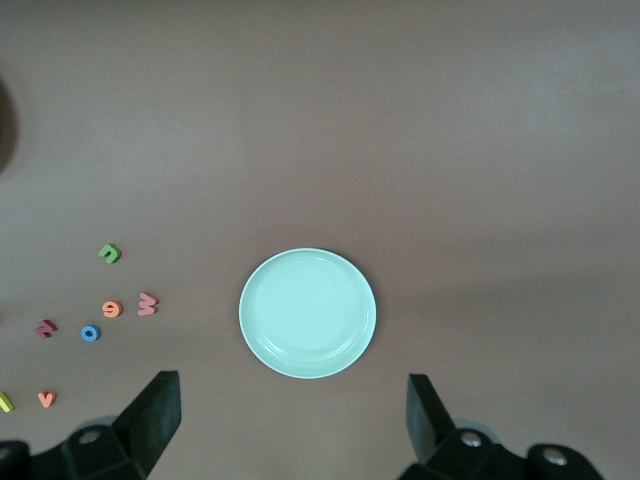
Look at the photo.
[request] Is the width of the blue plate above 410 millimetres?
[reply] Nope
